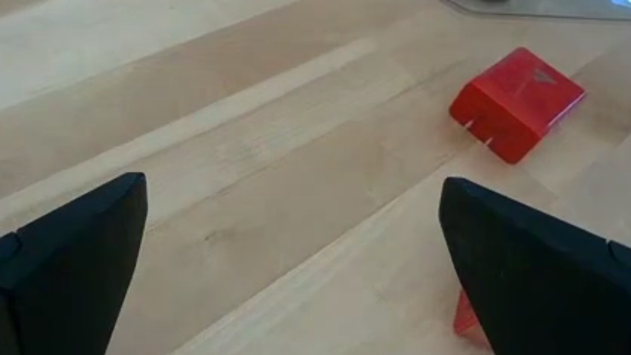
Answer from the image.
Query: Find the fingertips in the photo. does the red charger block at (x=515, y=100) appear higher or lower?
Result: higher
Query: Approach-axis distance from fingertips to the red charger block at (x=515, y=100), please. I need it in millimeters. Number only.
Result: 147
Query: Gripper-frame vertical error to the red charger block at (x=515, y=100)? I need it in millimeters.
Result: 27 down
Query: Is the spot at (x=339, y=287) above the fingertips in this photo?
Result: no
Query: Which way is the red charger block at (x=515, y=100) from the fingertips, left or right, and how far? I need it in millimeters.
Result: 132 right
